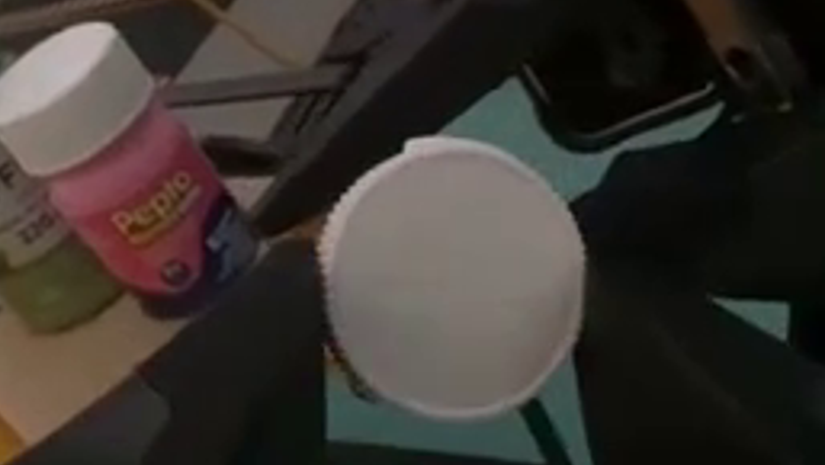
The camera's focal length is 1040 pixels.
Is it untrue that the small pink bottle at [85, 129] is not right of the white cap at [451, 245]?
Options: no | yes
no
Suppose a detector swapped the horizontal pixel positions of the small pink bottle at [85, 129] and the white cap at [451, 245], with x growing rightward. Would the x-value it gives the white cap at [451, 245] be too small or too large?
Options: too large | too small
too small
